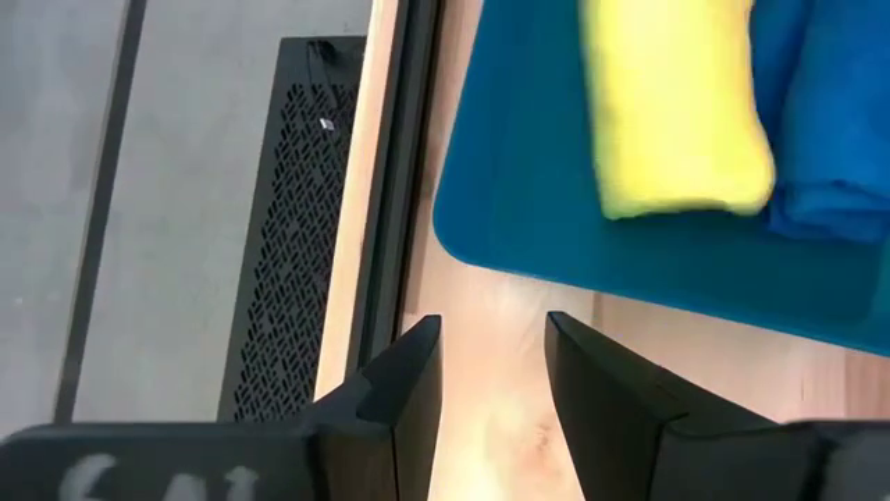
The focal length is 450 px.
Tell me the up/down offset of the yellow towel at (682, 148) relative to the end effector's line of sight in the wrist image. Answer in cm. Format: JSON Use signs: + is up. -> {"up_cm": 3.6}
Tell me the up/down offset of the blue towel at (821, 39) relative to the end effector's line of sight in the wrist image. Answer in cm. Format: JSON Use signs: + is up. -> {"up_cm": 7.5}
Can you tell how far the blue towel at (821, 39) is from the camera in cm? Format: JSON -> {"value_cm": 17.2}
Identify whether the yellow towel at (682, 148) is left or right of the gripper in the image. Format: JSON -> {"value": "right"}
How much approach distance remains between the fingertips and the yellow towel at (682, 148) in cm? Format: JSON -> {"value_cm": 7.0}
How far do the fingertips need to slide left or right to match up with the blue towel at (821, 39) in cm? Format: JSON Count left as positive. -> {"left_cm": -13.3}
